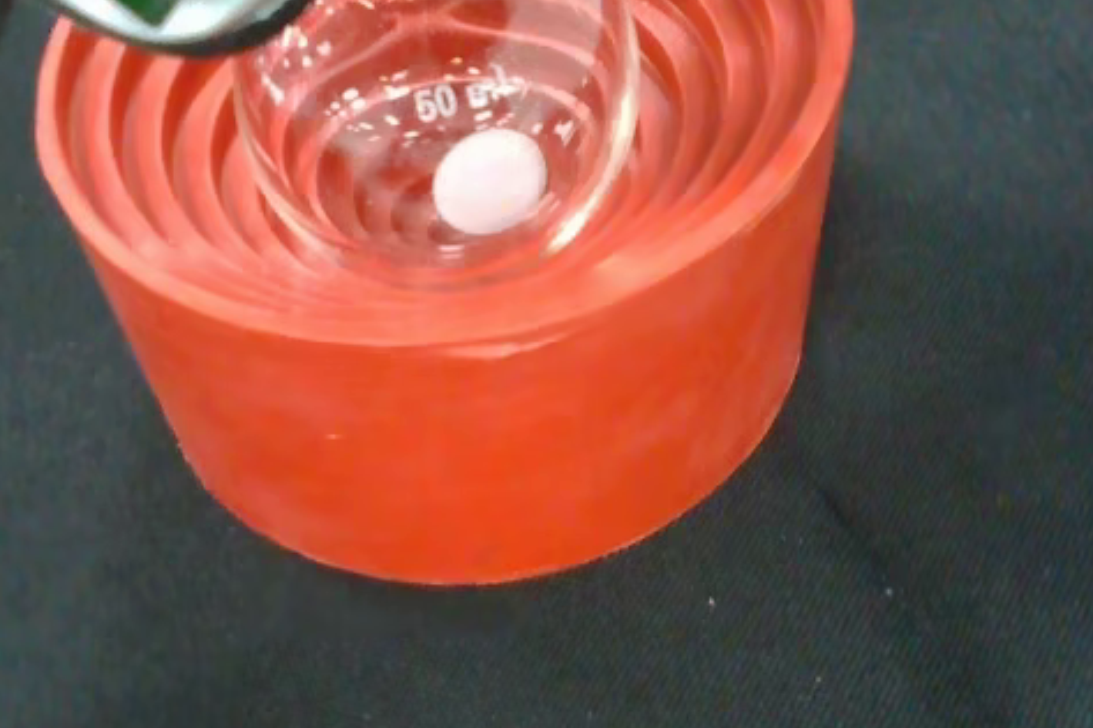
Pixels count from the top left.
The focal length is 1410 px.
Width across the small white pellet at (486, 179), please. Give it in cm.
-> 1.3 cm
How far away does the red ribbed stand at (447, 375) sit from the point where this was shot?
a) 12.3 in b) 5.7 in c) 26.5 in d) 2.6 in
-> b) 5.7 in
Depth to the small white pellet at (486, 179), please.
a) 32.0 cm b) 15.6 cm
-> b) 15.6 cm
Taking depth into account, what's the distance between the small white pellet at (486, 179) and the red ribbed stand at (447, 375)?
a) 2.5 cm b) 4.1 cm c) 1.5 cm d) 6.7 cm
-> a) 2.5 cm
